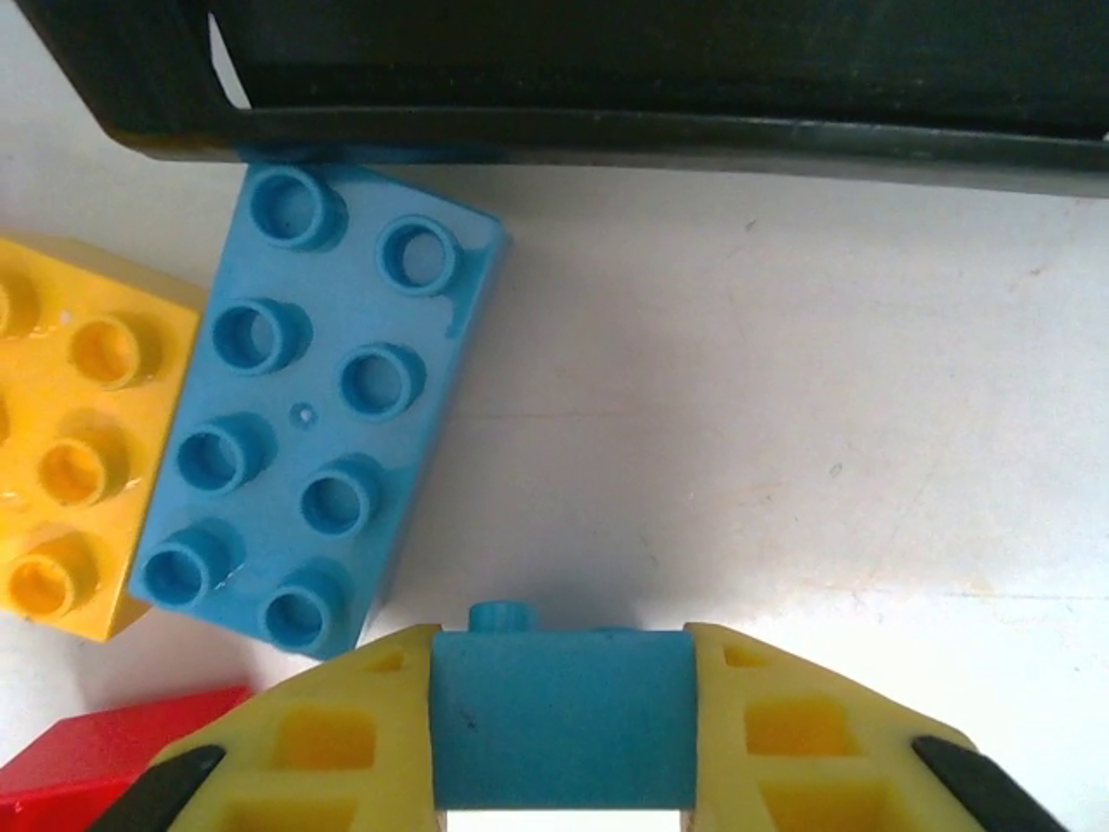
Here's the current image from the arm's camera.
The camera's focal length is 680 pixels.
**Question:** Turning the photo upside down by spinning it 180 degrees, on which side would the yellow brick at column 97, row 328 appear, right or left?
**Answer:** right

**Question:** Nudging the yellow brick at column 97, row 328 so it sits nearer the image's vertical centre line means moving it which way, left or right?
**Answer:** right

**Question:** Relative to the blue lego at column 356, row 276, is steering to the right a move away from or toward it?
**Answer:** away from

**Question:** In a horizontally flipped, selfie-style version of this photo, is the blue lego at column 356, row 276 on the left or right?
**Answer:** right

